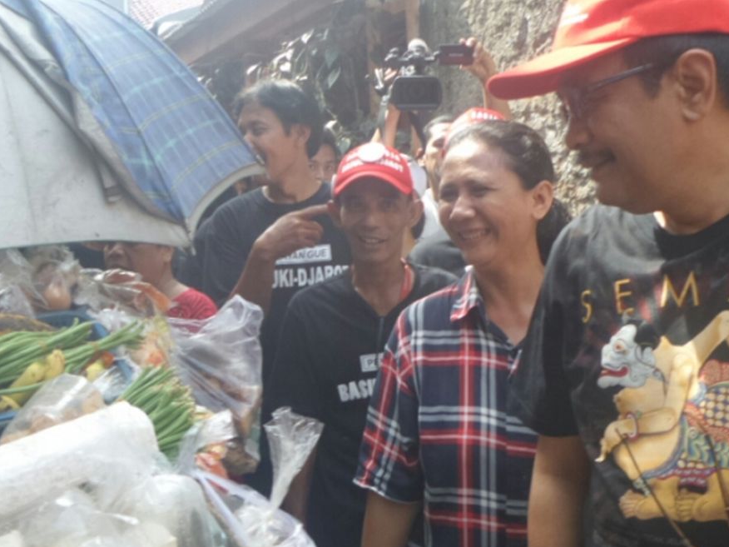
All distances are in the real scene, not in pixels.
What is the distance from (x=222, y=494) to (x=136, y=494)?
0.33 metres

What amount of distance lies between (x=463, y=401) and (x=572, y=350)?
1.93ft

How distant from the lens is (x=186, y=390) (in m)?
2.31

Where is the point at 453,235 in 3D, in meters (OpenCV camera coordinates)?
(0.22, -0.09, 2.47)

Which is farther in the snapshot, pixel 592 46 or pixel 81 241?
pixel 81 241

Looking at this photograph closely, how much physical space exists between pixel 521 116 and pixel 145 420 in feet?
10.1

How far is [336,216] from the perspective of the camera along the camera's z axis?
10.8 feet

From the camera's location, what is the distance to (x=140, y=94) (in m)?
2.82

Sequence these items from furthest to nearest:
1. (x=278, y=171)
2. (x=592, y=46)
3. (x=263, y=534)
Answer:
(x=278, y=171) → (x=263, y=534) → (x=592, y=46)

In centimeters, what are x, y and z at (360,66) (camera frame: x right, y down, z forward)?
(-3, -150, 724)

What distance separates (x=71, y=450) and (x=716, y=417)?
107 centimetres

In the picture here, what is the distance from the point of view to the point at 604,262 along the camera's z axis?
5.56ft

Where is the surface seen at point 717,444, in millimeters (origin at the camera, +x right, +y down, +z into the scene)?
(518, 250, 1482)

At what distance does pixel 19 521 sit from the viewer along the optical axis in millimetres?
1710

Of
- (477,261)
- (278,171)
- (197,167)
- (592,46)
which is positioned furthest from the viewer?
(278,171)

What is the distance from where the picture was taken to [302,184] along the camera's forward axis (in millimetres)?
4069

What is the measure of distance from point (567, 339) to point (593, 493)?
0.87 ft

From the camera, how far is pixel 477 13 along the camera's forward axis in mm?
5095

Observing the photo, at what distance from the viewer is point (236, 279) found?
3.97 metres

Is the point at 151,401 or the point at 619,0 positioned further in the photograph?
the point at 151,401

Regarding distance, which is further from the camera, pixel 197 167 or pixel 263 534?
pixel 197 167

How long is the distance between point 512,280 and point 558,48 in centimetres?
85

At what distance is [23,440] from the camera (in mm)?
1758
